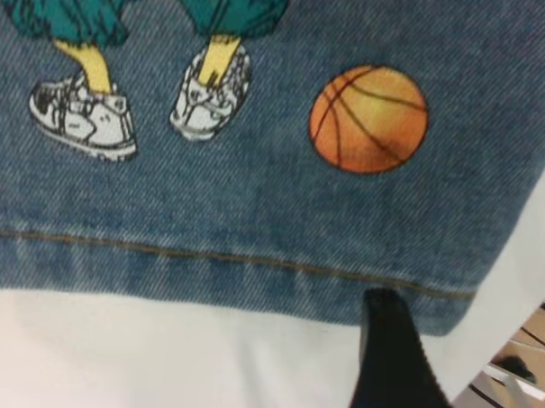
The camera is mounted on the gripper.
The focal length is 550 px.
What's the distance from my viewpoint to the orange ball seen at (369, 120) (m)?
0.136 m or so.
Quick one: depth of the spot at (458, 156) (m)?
Close to 0.139 m.
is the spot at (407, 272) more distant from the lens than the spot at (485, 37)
Yes.
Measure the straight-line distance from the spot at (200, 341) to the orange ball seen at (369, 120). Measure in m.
It comes to 0.092 m.
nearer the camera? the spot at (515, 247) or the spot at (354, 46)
The spot at (354, 46), by the look of it.
